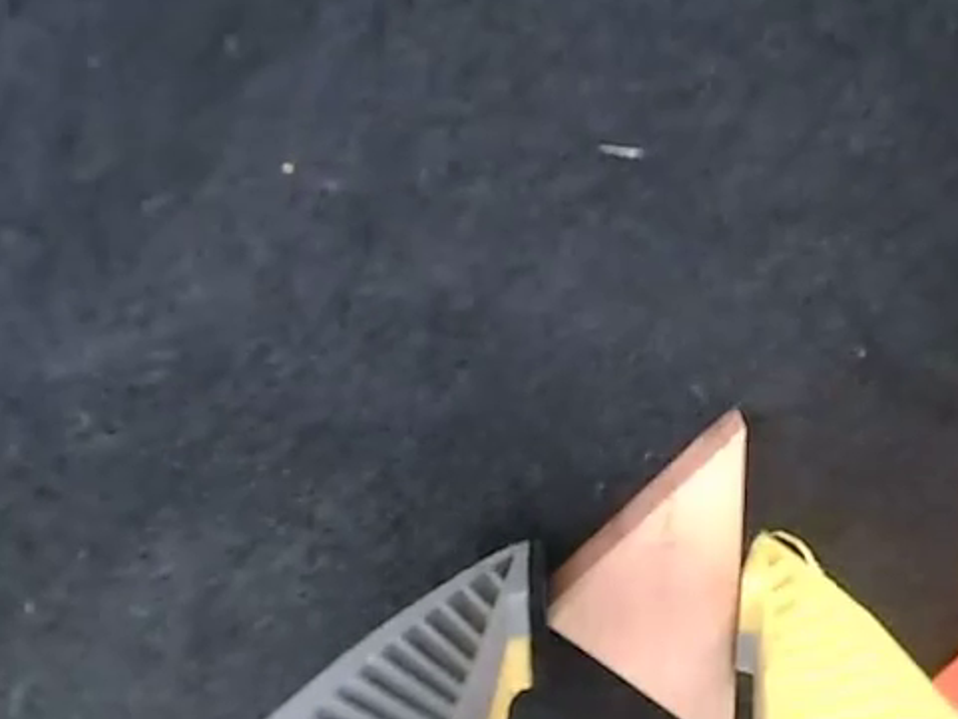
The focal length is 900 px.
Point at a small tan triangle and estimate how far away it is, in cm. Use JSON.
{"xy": [668, 572], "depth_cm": 11.5}
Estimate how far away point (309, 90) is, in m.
0.09
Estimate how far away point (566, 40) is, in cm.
9.2
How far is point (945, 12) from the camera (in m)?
0.09
